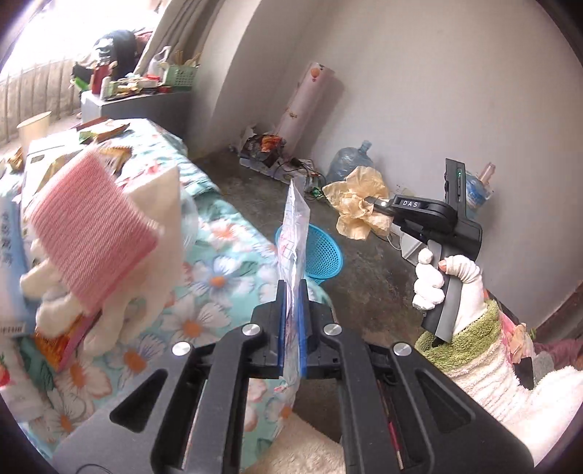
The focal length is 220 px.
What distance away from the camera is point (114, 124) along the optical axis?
0.316 m

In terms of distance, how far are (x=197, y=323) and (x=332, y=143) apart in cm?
158.9

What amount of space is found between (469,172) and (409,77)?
74.9cm

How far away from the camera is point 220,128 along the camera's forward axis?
130.8 centimetres

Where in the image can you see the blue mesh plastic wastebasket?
(323, 255)

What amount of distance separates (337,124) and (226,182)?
2.909 feet

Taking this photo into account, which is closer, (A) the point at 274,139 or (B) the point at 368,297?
(B) the point at 368,297

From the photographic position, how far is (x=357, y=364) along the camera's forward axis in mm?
62

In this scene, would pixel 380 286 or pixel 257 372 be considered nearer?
pixel 257 372

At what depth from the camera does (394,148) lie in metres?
1.381

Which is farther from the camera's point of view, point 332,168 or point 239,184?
point 332,168

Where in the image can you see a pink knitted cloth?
[91,233]

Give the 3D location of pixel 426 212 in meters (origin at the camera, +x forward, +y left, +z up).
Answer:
(0.202, -0.138, 0.020)

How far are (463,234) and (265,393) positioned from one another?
0.835ft

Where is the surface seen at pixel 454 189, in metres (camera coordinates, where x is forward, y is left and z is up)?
(0.211, -0.191, 0.050)

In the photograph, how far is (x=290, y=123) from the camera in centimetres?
138.0

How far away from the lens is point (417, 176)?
1394mm

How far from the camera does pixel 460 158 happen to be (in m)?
1.191

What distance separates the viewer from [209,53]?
0.953 meters
